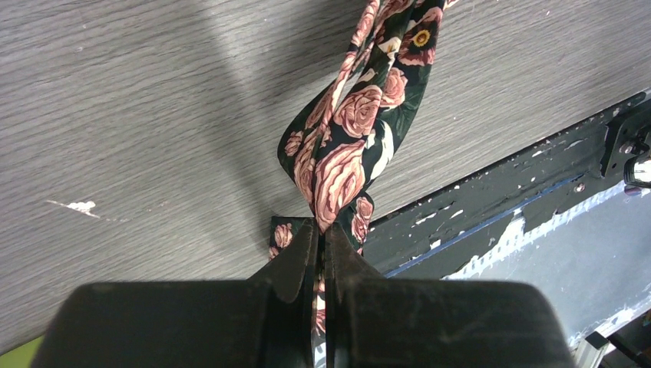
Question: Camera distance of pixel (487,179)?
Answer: 28.7 centimeters.

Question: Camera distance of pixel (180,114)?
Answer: 16.7 centimeters.

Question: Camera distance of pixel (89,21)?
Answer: 13.6 centimeters.

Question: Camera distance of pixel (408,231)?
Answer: 28.0 centimeters.

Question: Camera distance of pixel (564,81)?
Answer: 26.5 centimeters.

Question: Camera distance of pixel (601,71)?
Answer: 27.7 centimeters.

